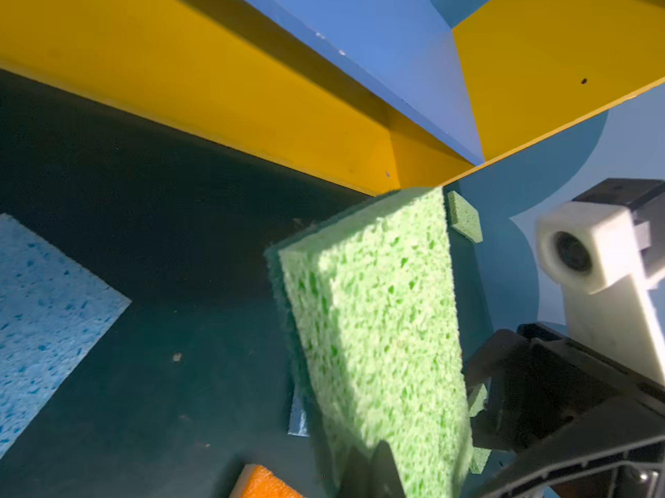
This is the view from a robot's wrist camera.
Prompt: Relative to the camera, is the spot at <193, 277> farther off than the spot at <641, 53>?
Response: Nope

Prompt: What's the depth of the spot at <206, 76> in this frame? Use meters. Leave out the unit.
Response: 0.326

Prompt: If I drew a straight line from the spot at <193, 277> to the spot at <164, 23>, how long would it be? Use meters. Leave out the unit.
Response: 0.201

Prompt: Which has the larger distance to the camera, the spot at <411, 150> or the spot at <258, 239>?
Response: spot at <411, 150>

